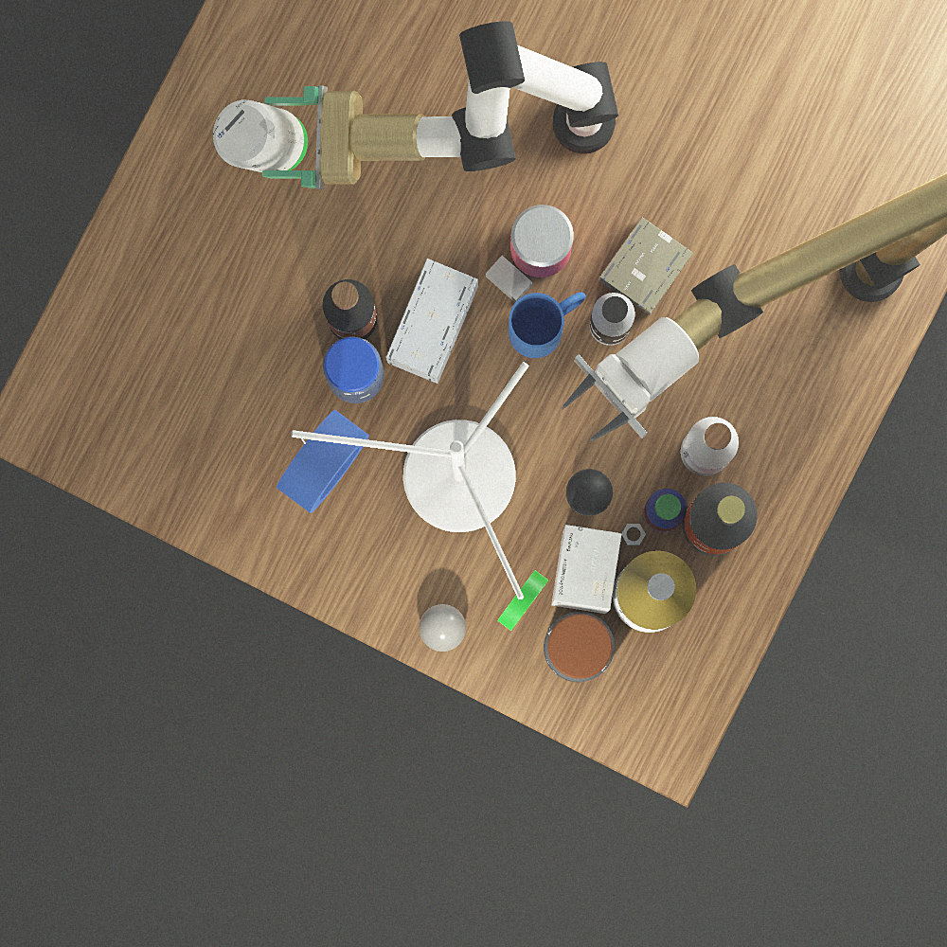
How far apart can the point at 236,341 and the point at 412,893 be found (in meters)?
1.118

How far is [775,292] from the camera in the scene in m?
3.805

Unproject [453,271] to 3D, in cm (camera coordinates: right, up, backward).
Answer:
(-2.4, 24.1, -405.7)

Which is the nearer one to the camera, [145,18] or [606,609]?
[606,609]

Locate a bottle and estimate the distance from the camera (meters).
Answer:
[720,519], 3.837 meters

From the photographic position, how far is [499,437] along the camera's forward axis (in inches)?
161.60

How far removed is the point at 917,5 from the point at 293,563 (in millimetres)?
1022

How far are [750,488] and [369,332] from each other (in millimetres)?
497

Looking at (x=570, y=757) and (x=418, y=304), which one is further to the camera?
(x=570, y=757)

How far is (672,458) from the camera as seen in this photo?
161.99 inches

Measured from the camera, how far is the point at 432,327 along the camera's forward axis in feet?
13.293

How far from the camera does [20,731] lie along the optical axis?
4932 millimetres

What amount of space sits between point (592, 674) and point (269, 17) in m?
0.899

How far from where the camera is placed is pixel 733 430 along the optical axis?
3970mm

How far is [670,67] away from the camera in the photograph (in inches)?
163.35

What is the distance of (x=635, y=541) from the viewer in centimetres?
409.4

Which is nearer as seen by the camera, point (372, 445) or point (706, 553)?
point (372, 445)

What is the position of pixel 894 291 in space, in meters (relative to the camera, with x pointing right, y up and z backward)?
(0.507, 0.220, -4.097)
